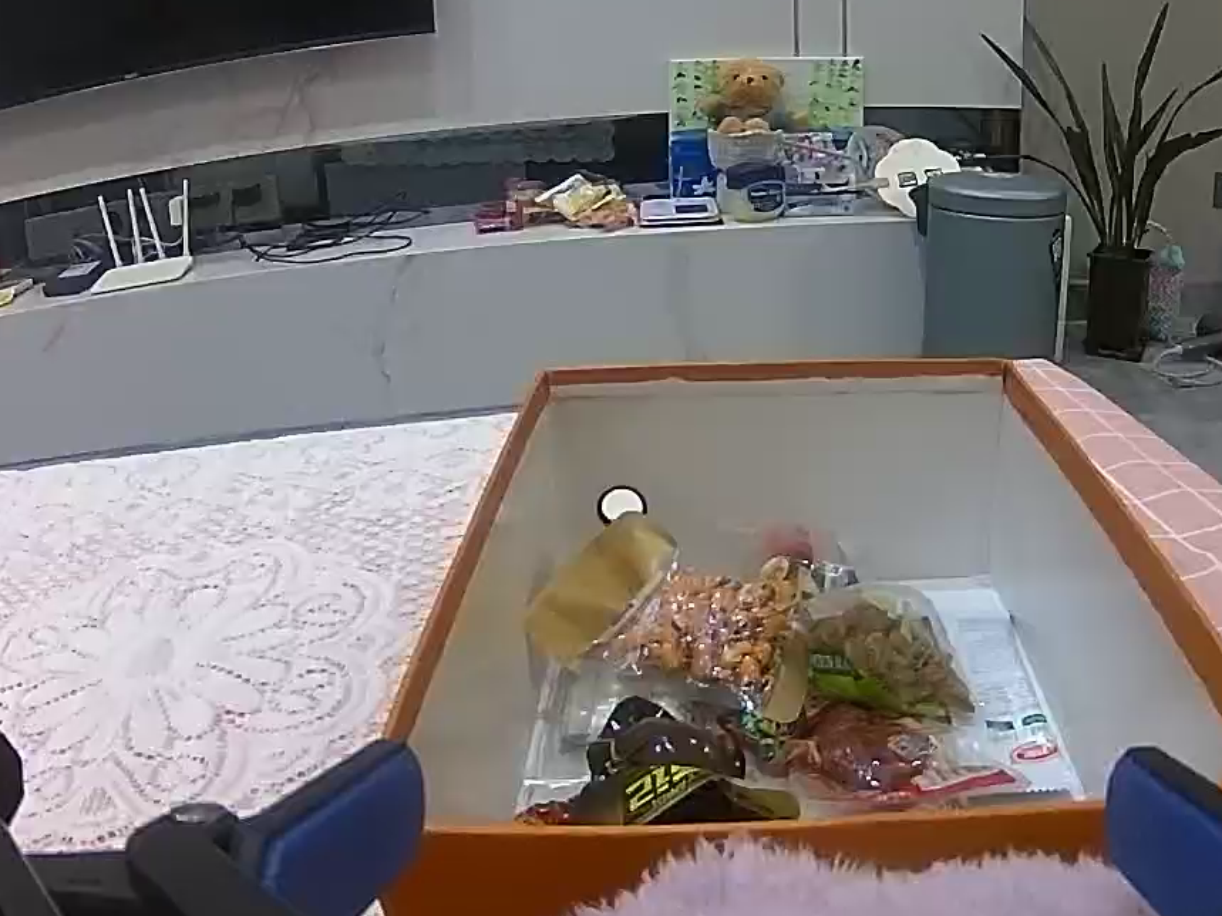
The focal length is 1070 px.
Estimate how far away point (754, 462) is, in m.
0.48
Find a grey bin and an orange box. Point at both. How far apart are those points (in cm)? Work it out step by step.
Grey bin: pixel (995, 231), depth: about 170.2 cm
Orange box: pixel (939, 468), depth: about 49.0 cm
Difference across the image: about 52.1 cm
Depth difference = 170.2 - 49.0 = 121.2 cm
Straight-line distance = sqrt(difference across the image^2 + depth difference^2) = sqrt(52.1^2 + 121.2^2) = 131.9 cm
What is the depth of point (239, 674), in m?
0.45
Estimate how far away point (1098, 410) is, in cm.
73.1
